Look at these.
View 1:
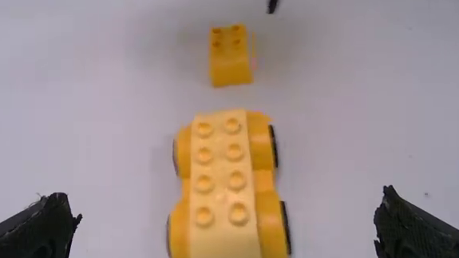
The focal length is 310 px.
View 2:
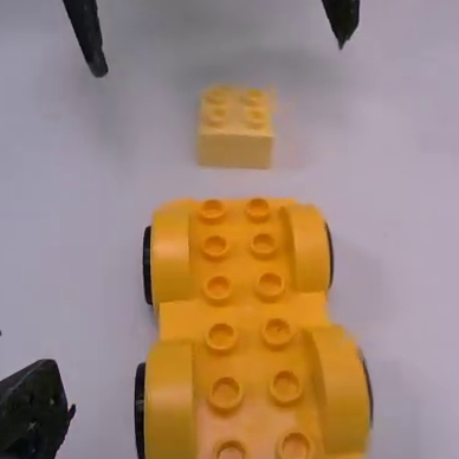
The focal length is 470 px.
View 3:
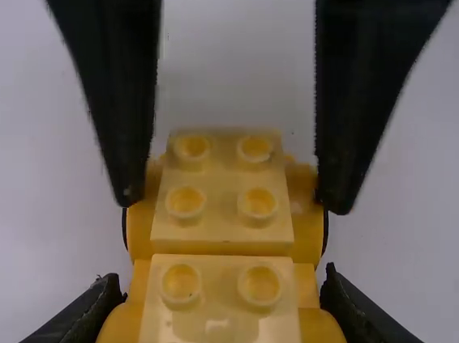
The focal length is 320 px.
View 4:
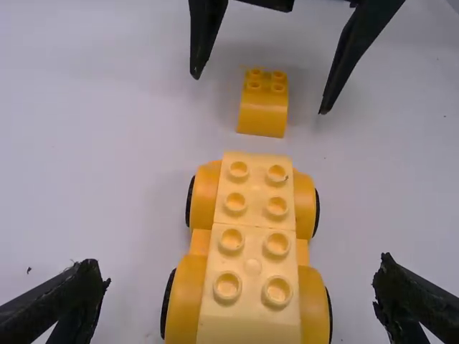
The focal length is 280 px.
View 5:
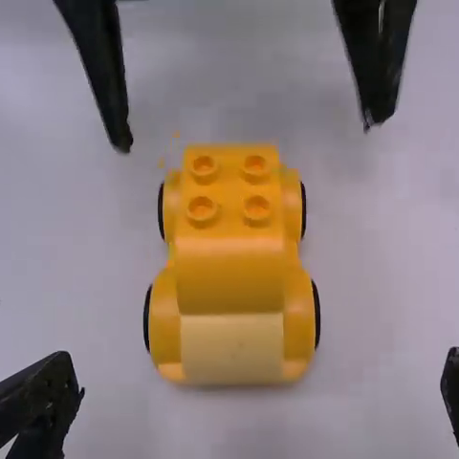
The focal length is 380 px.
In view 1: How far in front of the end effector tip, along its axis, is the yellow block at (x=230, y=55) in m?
0.158 m
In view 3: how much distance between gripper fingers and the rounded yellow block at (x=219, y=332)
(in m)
0.036 m
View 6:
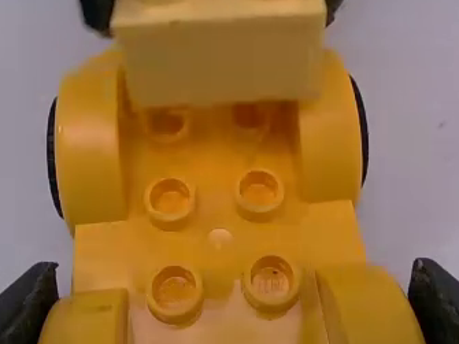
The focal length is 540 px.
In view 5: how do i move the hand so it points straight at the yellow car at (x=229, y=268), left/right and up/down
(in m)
Left 0.009 m / up 0.016 m
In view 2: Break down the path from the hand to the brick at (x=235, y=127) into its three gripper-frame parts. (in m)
Left 0.024 m / up 0.019 m / forward 0.126 m
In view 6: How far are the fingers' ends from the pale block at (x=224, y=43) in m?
0.045 m
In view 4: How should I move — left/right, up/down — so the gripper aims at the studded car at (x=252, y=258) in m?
Right 0.006 m / up 0.001 m
